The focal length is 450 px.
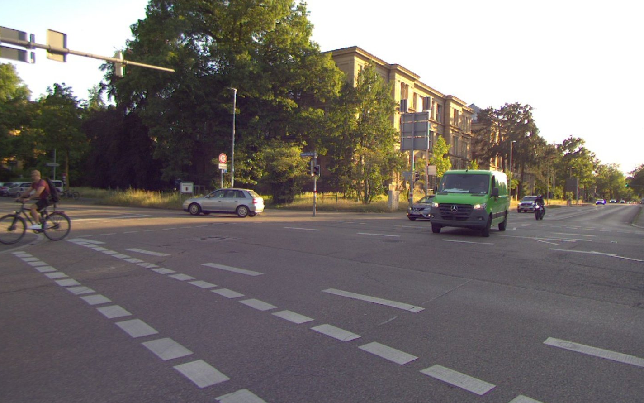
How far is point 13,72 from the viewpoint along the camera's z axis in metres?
65.9

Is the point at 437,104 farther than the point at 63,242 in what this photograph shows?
Yes

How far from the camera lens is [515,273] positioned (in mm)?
8097

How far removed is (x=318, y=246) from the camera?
35.6ft

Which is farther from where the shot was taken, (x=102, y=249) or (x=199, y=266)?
(x=102, y=249)

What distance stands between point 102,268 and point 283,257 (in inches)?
130

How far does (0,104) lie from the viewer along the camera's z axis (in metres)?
64.0

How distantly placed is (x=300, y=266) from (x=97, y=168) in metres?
56.7

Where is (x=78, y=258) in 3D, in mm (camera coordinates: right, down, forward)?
(-4687, 1042, 8513)

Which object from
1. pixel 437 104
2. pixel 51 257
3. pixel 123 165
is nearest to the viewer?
pixel 51 257

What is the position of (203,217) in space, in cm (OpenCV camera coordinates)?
(-486, 62, 1826)

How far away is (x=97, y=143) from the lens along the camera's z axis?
178ft

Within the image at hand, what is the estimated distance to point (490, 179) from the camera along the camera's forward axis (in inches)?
655

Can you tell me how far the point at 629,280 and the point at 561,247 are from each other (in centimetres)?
402

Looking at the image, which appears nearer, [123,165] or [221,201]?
[221,201]

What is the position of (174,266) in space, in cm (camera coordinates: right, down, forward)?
(-261, 109, 786)

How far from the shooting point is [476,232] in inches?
603

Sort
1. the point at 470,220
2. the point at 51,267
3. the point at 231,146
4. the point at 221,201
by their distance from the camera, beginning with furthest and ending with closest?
the point at 231,146
the point at 221,201
the point at 470,220
the point at 51,267

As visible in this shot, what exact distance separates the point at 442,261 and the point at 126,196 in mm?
29270

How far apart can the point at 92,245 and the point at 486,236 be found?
11263 millimetres

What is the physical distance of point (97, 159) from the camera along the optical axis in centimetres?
5761

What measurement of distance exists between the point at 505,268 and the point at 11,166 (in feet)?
299

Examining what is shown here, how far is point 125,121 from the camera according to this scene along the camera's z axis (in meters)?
51.3
